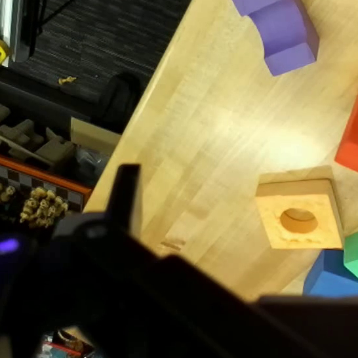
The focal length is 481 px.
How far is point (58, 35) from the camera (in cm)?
167.5
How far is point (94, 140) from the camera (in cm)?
161.4
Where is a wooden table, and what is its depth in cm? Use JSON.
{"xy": [213, 126], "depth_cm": 48.9}
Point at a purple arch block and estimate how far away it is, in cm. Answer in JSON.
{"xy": [280, 20], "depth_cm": 38.0}
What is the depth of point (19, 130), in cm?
160.4
